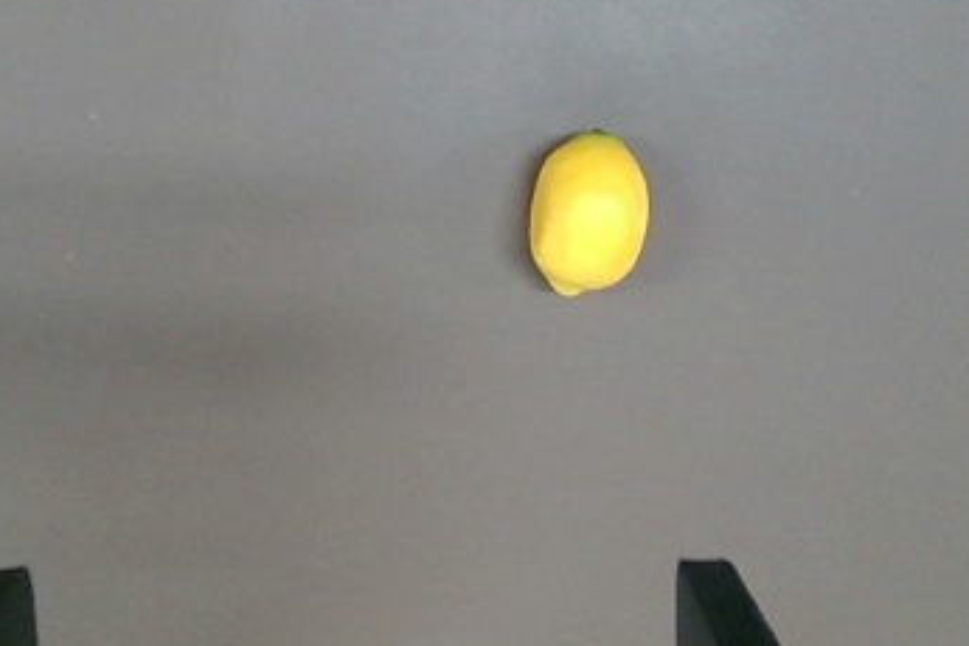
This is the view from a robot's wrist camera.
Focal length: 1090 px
**Question:** Determine the physical width of the lemon. Give it in centimetres.
**Answer:** 6.5 cm

